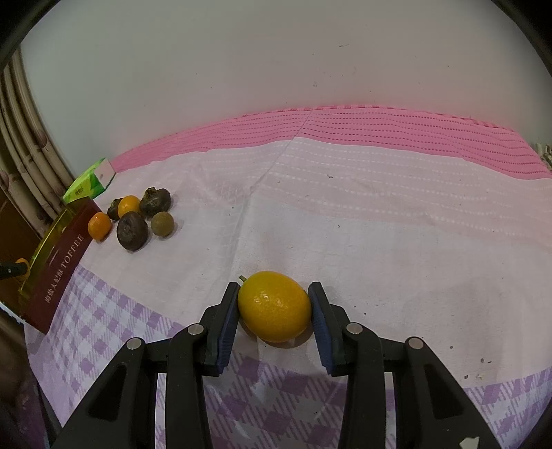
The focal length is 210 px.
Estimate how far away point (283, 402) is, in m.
0.085
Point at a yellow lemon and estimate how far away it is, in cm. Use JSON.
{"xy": [273, 304], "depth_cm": 9.5}
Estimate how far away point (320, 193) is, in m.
0.177
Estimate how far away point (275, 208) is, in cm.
17.1
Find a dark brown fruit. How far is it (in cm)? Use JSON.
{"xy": [133, 229], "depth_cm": 18.5}
